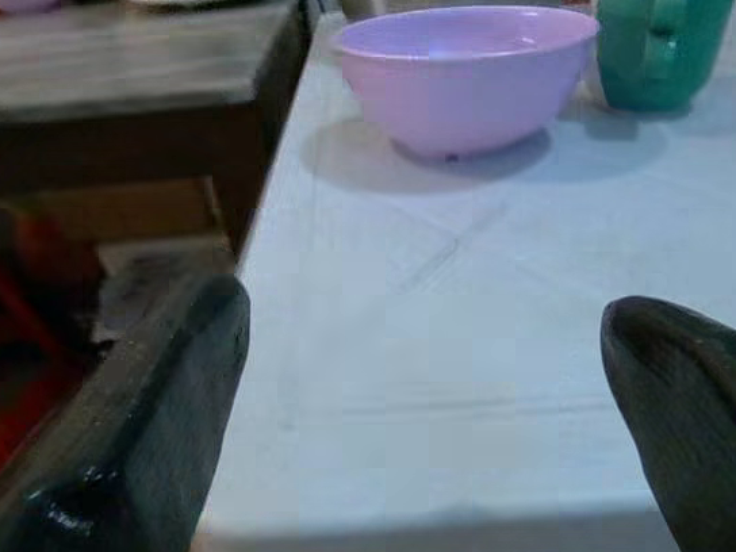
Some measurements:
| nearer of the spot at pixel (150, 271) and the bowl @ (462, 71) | the bowl @ (462, 71) |
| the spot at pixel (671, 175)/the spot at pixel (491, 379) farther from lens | the spot at pixel (671, 175) |
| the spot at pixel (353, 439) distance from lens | 15.7 cm |
